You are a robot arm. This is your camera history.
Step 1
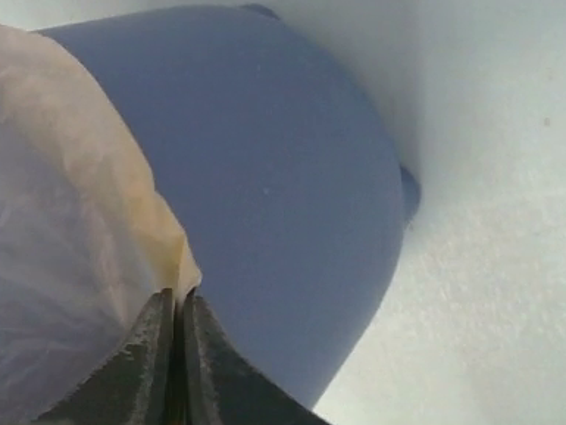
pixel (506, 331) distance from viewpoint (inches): 13.7
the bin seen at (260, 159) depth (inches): 9.1
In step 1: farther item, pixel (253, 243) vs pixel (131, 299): pixel (253, 243)
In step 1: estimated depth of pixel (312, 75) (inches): 11.3
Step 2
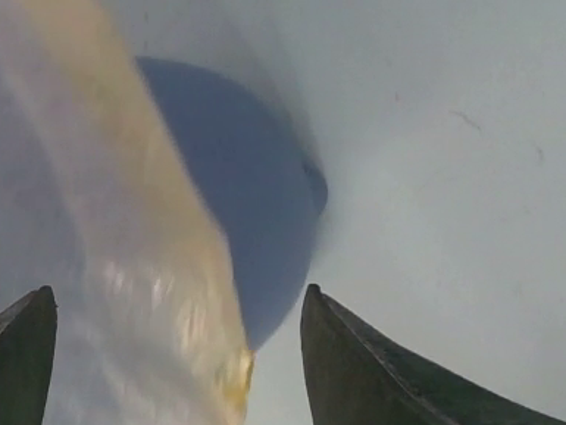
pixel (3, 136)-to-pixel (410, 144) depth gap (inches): 7.7
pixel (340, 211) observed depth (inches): 16.1
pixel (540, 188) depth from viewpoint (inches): 13.9
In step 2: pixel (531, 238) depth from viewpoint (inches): 14.2
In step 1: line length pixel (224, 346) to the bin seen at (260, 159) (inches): 5.2
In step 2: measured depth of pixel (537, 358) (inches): 14.6
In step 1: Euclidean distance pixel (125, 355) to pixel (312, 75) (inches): 8.2
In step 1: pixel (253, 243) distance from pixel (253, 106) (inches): 2.3
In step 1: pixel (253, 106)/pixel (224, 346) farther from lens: pixel (253, 106)
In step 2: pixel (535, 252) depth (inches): 14.2
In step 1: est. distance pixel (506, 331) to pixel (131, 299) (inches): 10.1
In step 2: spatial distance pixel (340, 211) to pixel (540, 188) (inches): 4.4
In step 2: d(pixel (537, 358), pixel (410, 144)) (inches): 5.4
